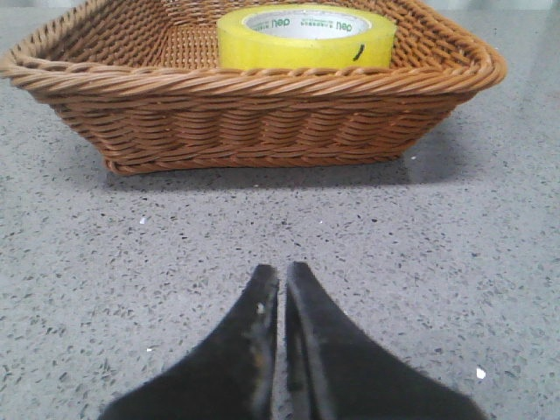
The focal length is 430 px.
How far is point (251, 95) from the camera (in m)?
0.191
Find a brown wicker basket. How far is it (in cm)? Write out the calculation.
Position in the image: (125, 69)
Opposite edges: (18, 87), (488, 87)
Size in the image = 488 − 18 = 470 px
Physical size ≈ 20.6 cm
Depth = focal length × physical size ÷ size in the image = 430 × 20.6 ÷ 470 = 18.8 cm
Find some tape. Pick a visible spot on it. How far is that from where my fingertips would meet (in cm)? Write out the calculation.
Where the fingertips would meet: pixel (279, 315), depth ≈ 11.6 cm
Tape: pixel (333, 41), depth ≈ 23.2 cm
Forward = object depth − fingertip depth = 23.2 − 11.6 = 11.6 cm
Right of the fingertips ≈ 2.9 cm
Down from the fingertips ≈ -11.4 cm
Straight-line distance = √(forward² + right² + down²) = √(11.6² + 2.9² + (-11.4)²) = 16.5 cm
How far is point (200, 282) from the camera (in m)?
0.178
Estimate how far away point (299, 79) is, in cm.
18.9
